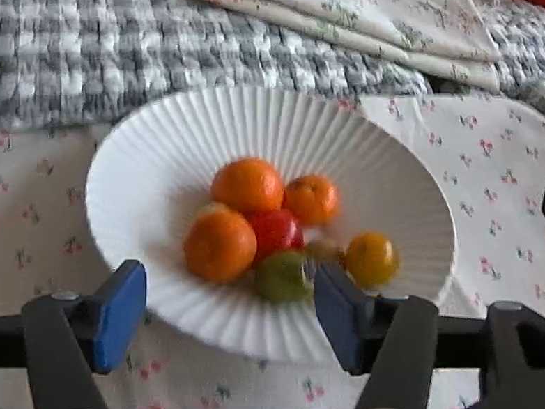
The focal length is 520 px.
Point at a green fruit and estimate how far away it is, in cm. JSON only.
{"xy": [286, 274], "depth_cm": 24.7}
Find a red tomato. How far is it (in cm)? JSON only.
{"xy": [278, 230], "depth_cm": 27.7}
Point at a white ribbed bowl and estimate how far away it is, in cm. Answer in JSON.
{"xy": [150, 173], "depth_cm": 31.2}
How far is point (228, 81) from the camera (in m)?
0.40
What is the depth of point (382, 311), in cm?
9.9
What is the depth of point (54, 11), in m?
0.39
